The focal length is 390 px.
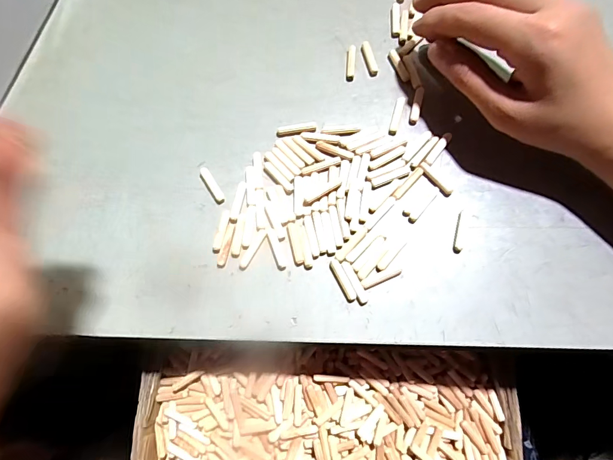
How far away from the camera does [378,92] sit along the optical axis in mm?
299

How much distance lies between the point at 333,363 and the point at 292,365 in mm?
33

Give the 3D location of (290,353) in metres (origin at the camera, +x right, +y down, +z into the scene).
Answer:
(-0.013, 0.101, 0.314)

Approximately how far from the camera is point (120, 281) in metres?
0.27

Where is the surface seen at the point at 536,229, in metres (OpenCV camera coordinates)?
(0.154, -0.001, 0.257)

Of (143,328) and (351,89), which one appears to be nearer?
(143,328)

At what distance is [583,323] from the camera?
0.795 ft

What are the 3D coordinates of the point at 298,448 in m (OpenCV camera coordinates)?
(-0.006, 0.166, 0.294)

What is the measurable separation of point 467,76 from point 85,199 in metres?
0.28

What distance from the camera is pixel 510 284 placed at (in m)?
0.25

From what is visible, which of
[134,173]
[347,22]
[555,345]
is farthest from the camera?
[347,22]

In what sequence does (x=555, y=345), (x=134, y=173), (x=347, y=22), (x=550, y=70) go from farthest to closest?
1. (x=347, y=22)
2. (x=134, y=173)
3. (x=555, y=345)
4. (x=550, y=70)

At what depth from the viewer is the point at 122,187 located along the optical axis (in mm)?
284

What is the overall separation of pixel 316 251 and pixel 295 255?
1.5cm

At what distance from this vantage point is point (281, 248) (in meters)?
0.27

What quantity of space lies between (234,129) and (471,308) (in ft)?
0.70

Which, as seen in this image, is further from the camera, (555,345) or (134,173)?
(134,173)

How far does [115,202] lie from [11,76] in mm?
146

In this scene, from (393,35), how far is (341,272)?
0.20 meters

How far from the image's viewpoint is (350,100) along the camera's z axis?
0.30m

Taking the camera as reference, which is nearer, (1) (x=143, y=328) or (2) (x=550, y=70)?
(2) (x=550, y=70)

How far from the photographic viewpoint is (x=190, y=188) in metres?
0.28

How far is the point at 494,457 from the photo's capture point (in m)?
0.30
